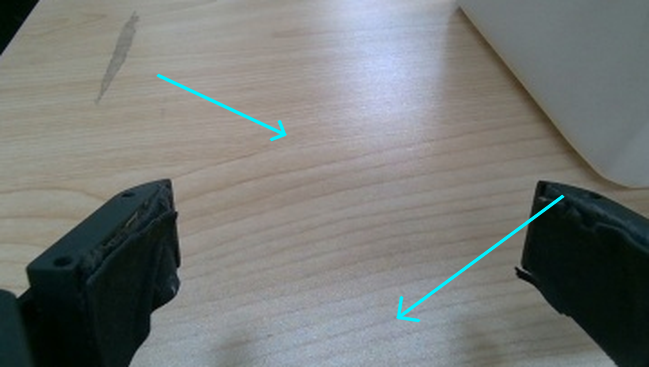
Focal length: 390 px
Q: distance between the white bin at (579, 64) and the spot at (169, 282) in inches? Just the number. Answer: 6.0
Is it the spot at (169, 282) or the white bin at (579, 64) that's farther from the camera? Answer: white bin at (579, 64)
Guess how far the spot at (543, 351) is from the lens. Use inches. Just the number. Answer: 4.3
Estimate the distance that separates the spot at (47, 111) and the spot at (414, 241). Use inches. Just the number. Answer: 7.3
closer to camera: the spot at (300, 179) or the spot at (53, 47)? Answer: spot at (300, 179)
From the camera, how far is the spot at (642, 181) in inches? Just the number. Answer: 5.5
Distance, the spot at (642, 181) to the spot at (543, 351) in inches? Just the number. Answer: 3.0
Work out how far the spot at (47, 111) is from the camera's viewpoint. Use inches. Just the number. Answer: 7.5
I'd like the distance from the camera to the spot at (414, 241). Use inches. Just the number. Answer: 5.3
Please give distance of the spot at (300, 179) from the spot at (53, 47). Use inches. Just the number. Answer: 7.4
